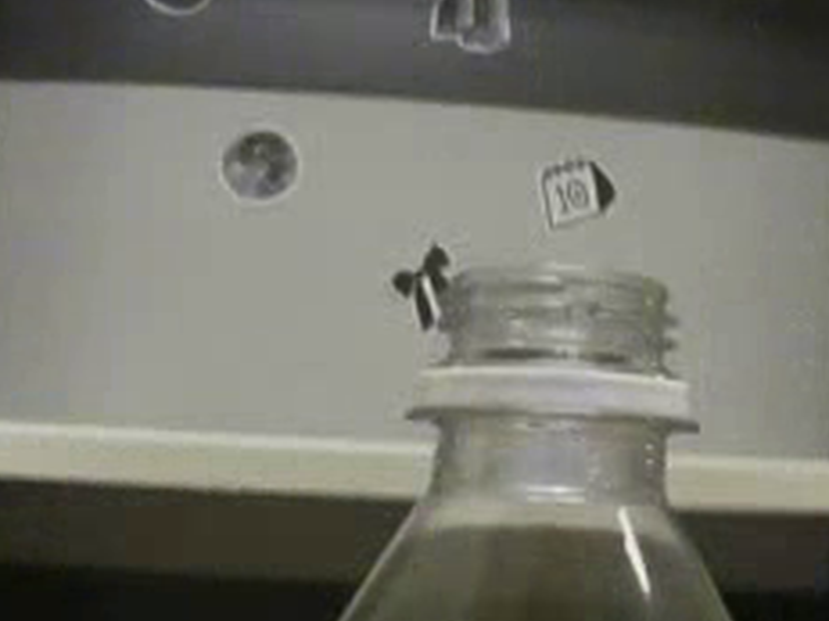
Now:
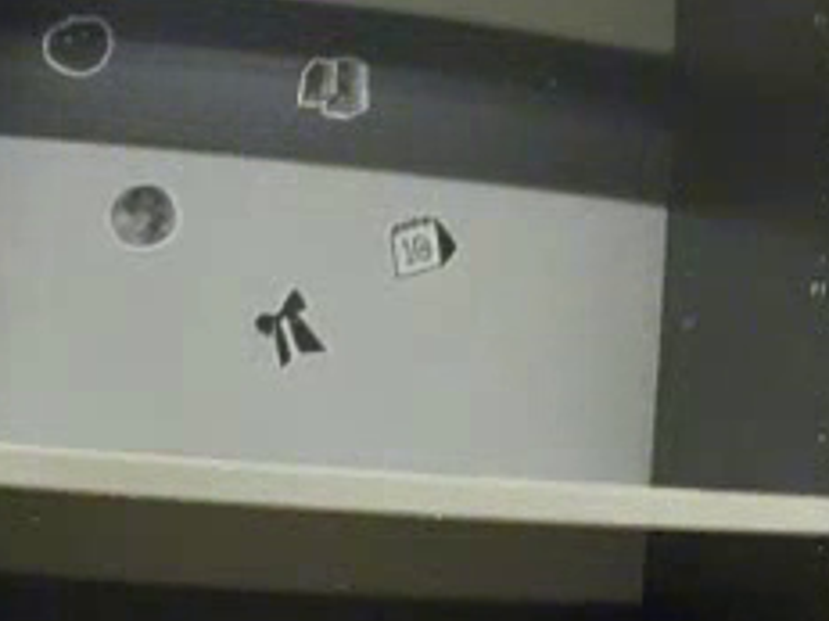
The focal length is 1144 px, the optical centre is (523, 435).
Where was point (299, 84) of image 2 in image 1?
[430, 16]
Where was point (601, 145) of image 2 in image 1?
[771, 78]
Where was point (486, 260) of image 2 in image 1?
[650, 206]
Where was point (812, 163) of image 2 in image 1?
out of view
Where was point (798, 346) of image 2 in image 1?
out of view
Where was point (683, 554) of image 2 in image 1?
out of view
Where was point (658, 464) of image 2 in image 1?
out of view
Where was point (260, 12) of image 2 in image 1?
out of view
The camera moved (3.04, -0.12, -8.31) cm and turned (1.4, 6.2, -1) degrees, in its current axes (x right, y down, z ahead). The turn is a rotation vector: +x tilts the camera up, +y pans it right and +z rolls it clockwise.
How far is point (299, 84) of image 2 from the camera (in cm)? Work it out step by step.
Match in image 1: (430, 16)
Lens distortion: too large to triangulate
Estimated depth ~ 67.1 cm
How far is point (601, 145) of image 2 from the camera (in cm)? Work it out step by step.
Match in image 1: (771, 78)
Lens distortion: too large to triangulate
Estimated depth ~ 73.0 cm
